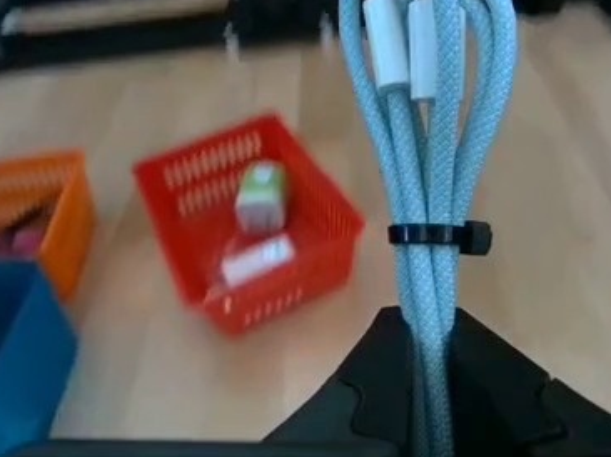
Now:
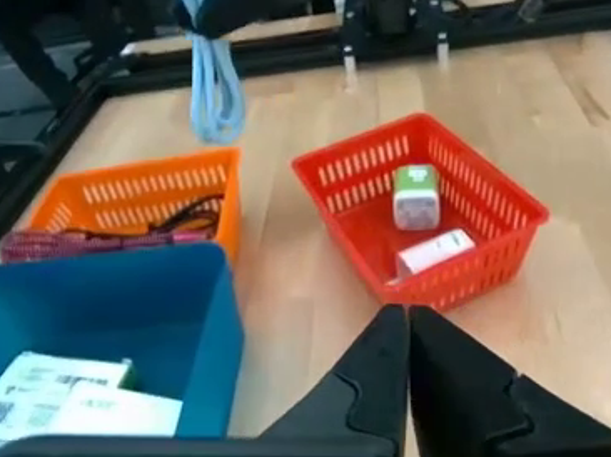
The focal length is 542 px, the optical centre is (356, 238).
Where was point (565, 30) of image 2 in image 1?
hidden
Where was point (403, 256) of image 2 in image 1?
[226, 265]
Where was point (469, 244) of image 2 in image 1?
[290, 252]
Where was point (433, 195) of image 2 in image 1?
[275, 198]
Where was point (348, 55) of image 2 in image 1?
[230, 38]
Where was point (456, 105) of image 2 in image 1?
[329, 94]
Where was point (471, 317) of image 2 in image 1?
[297, 323]
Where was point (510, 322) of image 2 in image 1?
[332, 328]
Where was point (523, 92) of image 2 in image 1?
hidden
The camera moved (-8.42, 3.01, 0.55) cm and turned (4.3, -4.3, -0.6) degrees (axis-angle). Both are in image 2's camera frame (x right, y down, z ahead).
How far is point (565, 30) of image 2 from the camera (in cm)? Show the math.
Match in image 1: hidden, so can't triangulate
Depth by eye ≈ 61.9 cm
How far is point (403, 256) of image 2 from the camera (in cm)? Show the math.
Match in image 1: (226, 265)
Lens distortion: small
Without the rotation = (226, 265) rotated by (-4.3, 4.3, 0.6) degrees = (267, 304)
Parallax in x = 267 - 403 = -136 px
Pixels from centre = 267 - 356 = -89 px
Depth = (focal length · move right - pixels from centre · move ahead) / parallax = (542 · (-8.42) - (-89) · 0.55) / (-136) = (-4563.64 - (-48.95)) / (-136) = -4514.69 / (-136) = 33.2 cm
